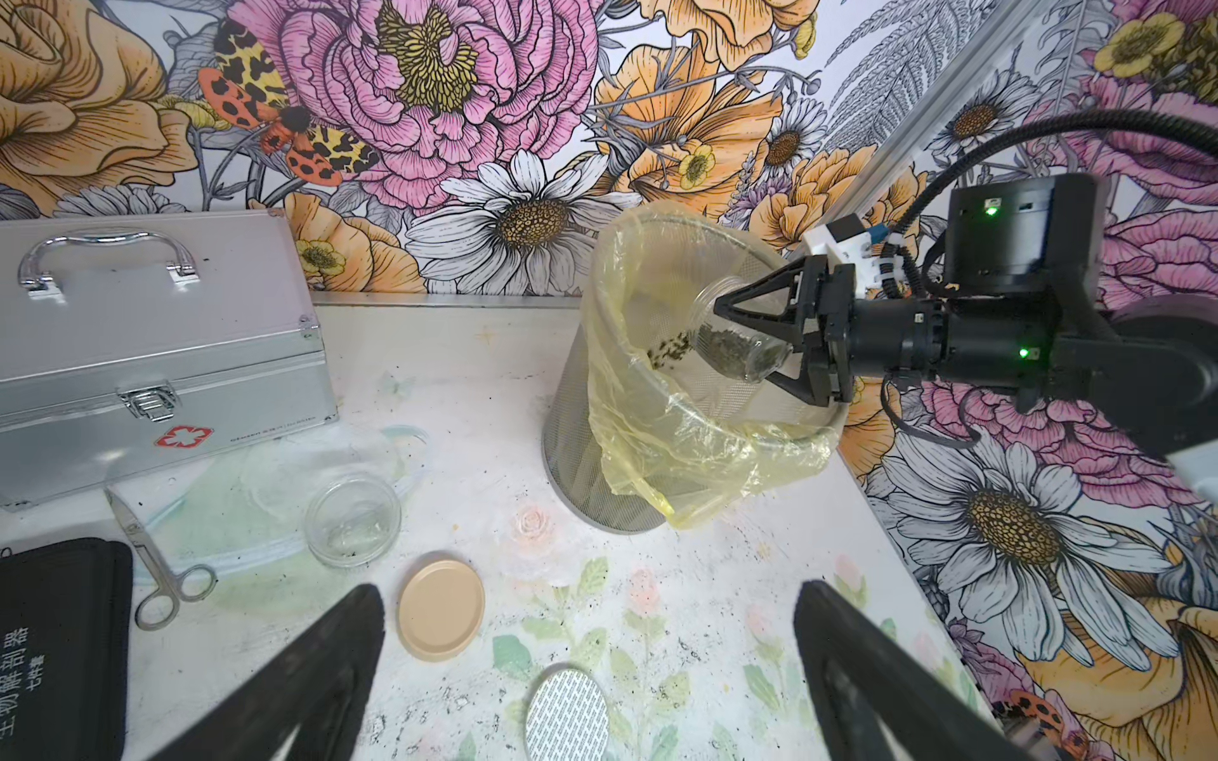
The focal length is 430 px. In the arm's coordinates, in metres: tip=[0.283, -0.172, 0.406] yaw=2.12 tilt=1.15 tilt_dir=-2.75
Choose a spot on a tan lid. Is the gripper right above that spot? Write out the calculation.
Tan lid: pixel (441, 604)
Going straight down, the gripper lands at: (456, 691)
Offset right in the image ≈ -0.027 m
Offset up in the image ≈ 0.066 m
Image right, in the arm's axes = (cos(yaw), sin(yaw)) = (cos(2.12), sin(2.12)) = (-0.522, 0.853)
Image up, in the arm's axes = (-sin(yaw), cos(yaw)) = (-0.853, -0.522)
Move = offset right × image right + offset up × image up = -0.027 × (-0.522, 0.853) + 0.066 × (-0.853, -0.522) = (-0.042, -0.057) m
New position = tip + move = (0.283, -0.172) + (-0.042, -0.057) = (0.241, -0.229) m
Length of the move = √((-0.042)² + (-0.057)²) = 0.071 m
Lined up (within 0.02 m)? 0.071 ≥ 0.02, so no
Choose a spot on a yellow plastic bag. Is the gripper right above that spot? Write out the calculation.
Yellow plastic bag: pixel (704, 439)
Going straight down, the gripper lands at: (456, 691)
Offset right in the image ≈ 0.131 m
Offset up in the image ≈ 0.133 m
Image right, in the arm's axes = (cos(yaw), sin(yaw)) = (cos(2.12), sin(2.12)) = (-0.522, 0.853)
Image up, in the arm's axes = (-sin(yaw), cos(yaw)) = (-0.853, -0.522)
Move = offset right × image right + offset up × image up = 0.131 × (-0.522, 0.853) + 0.133 × (-0.853, -0.522) = (-0.182, 0.042) m
New position = tip + move = (0.283, -0.172) + (-0.182, 0.042) = (0.101, -0.130) m
Length of the move = √((-0.182)² + 0.042²) = 0.187 m
Lined up (within 0.02 m)? 0.187 ≥ 0.02, so no
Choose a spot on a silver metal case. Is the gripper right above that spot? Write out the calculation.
Silver metal case: pixel (162, 352)
Going straight down, the gripper lands at: (456, 691)
Offset right in the image ≈ -0.265 m
Offset up in the image ≈ 0.189 m
Image right, in the arm's axes = (cos(yaw), sin(yaw)) = (cos(2.12), sin(2.12)) = (-0.522, 0.853)
Image up, in the arm's axes = (-sin(yaw), cos(yaw)) = (-0.853, -0.522)
Move = offset right × image right + offset up × image up = -0.265 × (-0.522, 0.853) + 0.189 × (-0.853, -0.522) = (-0.023, -0.325) m
New position = tip + move = (0.283, -0.172) + (-0.023, -0.325) = (0.260, -0.497) m
Length of the move = √((-0.023)² + (-0.325)²) = 0.326 m
Lined up (within 0.02 m)? 0.326 ≥ 0.02, so no
